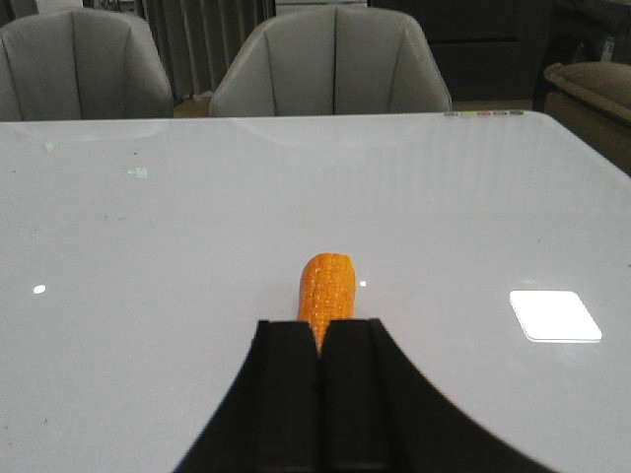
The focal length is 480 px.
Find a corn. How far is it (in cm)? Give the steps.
Pixel: (327, 281)
Edges: (300, 300), (353, 304)
Size in the image = √((353 - 300)² + (304 - 300)²) = 53 px
Real size ≈ 3.8 cm
Depth = focal length · real size / size in the image = 480 · 3.8 / 53 = 34.4 cm
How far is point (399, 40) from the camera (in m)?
0.978
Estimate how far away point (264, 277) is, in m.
0.442
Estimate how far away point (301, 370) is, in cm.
9.9
